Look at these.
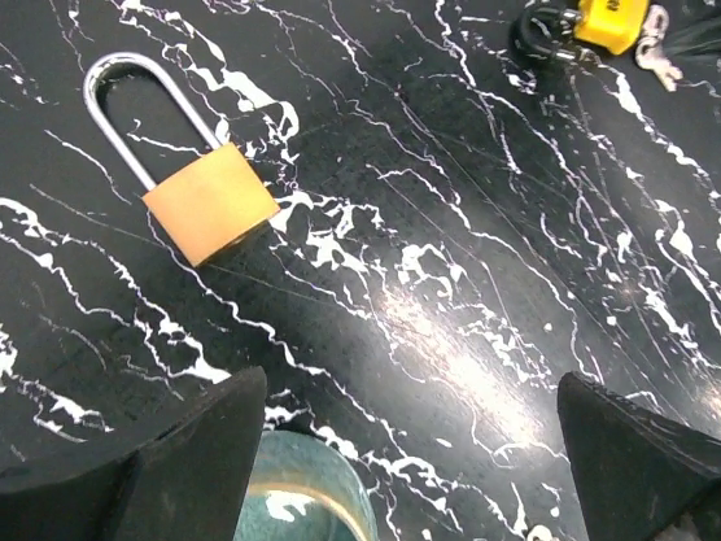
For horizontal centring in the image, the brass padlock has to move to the right.
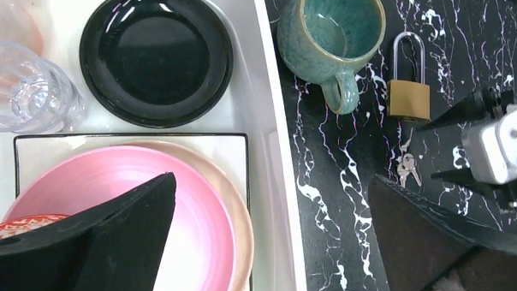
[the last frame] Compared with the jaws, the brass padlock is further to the right in the image.
